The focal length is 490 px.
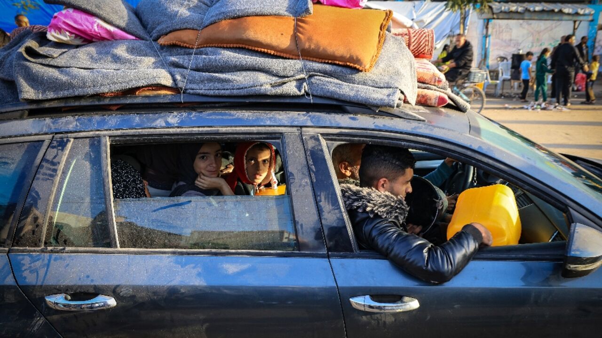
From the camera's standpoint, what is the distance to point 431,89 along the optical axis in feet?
7.82

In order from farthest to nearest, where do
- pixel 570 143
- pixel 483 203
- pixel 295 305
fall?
pixel 570 143 > pixel 483 203 > pixel 295 305

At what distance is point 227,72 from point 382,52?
71 centimetres

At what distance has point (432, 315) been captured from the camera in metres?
1.80

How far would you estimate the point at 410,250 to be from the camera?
5.98 feet

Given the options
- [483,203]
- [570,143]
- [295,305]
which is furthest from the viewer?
[570,143]

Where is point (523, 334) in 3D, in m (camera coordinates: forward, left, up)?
(1.83, -0.83, -0.61)

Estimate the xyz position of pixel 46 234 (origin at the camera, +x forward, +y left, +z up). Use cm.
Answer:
(185, 95, -25)

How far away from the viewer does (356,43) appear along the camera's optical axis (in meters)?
2.04

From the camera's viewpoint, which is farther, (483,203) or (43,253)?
(483,203)

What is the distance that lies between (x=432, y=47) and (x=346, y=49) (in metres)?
0.93

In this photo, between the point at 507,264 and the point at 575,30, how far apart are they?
20.5 meters

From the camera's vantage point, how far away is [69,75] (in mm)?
2027

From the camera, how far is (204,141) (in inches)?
75.8

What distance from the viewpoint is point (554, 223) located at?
2.21 metres

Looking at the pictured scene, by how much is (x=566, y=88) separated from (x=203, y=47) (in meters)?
12.3

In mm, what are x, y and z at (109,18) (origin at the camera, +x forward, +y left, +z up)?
(2246, 872, 687)

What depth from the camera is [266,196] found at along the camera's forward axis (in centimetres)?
194

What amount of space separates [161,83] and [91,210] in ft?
1.89

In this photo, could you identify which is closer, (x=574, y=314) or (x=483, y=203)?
(x=574, y=314)

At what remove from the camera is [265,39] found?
81.5 inches

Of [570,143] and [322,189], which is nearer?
[322,189]

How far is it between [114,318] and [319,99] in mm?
1145
